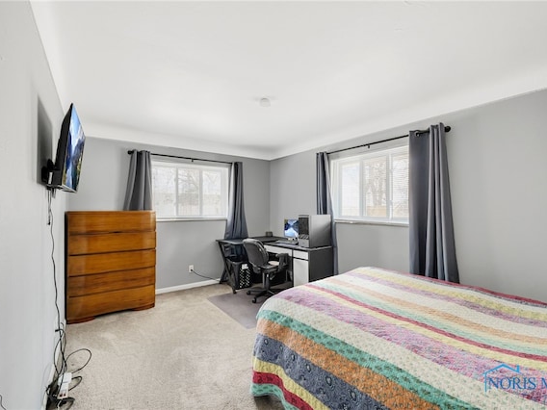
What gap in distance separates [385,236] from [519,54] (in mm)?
2092

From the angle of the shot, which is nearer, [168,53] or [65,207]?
[168,53]

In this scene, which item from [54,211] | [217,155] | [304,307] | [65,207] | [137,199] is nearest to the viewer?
[304,307]

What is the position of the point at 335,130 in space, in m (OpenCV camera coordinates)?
(0.90, -1.07, 3.88)

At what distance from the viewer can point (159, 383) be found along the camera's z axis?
208 cm

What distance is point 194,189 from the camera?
4.67 m

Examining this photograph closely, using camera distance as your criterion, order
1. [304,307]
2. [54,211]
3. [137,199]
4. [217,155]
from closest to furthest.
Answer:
[304,307], [54,211], [137,199], [217,155]

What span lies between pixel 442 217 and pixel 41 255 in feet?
10.8

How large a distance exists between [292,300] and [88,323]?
2.66m

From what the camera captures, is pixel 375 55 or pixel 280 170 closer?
pixel 375 55

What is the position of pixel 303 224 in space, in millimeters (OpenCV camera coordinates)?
(436, 282, 3858)

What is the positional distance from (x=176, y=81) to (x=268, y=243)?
2.72 metres

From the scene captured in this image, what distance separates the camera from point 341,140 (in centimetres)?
389

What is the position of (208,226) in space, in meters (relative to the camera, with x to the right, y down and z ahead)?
(-1.12, 0.37, 4.69)

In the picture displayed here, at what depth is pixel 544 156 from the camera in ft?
7.24

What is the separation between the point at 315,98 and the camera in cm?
278

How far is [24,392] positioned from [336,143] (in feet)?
12.7

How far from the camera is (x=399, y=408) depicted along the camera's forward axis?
1.13 metres

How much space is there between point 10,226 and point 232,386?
69.1 inches

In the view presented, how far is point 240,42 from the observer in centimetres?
184

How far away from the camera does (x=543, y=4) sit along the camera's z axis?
4.89ft

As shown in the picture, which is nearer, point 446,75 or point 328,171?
point 446,75

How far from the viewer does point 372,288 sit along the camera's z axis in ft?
7.00
